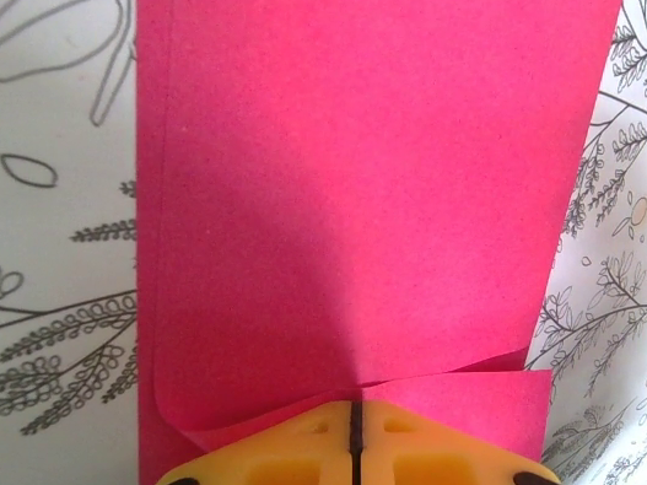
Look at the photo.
Prompt: The point at x=151, y=382 and the point at x=416, y=159: distance?
[A] 2.2 in [B] 1.3 in
Response: A

Prompt: The point at x=253, y=332 and the point at x=325, y=167: distance?
[A] 4.8 in [B] 1.1 in [C] 2.3 in
Response: B

Prompt: The point at x=36, y=450 and the point at x=618, y=214: distance?
[A] 2.7 in [B] 5.7 in
Response: B

Prompt: Could you estimate how far the point at x=253, y=332 is from the camera?
[A] 9.1 in [B] 5.2 in [C] 3.0 in
Response: C

Prompt: I'd like the distance from the camera to the point at x=36, y=450.
[A] 0.5 in [B] 0.9 in [C] 2.5 in [D] 1.5 in
Response: C

Prompt: Which would the camera see as farther away: the point at x=594, y=232 or the point at x=325, y=167?
[A] the point at x=325, y=167 [B] the point at x=594, y=232
Response: B

Prompt: Can you tell how far the point at x=618, y=214 is from the camera?
[A] 3.0 in [B] 5.2 in
Response: B

